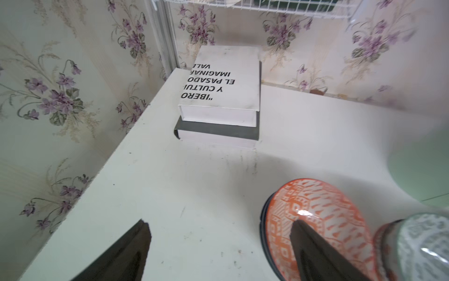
Q1. How far away from the viewer does the orange-white patterned bowl at (323, 219) sit? No need to be exact.
A1. 217 millimeters from the camera.

Q2. The gripper needs to line up with the orange-white patterned bowl at (323, 219); what side-to-side move does that take? No need to be exact.
A2. About 140 millimeters to the right.

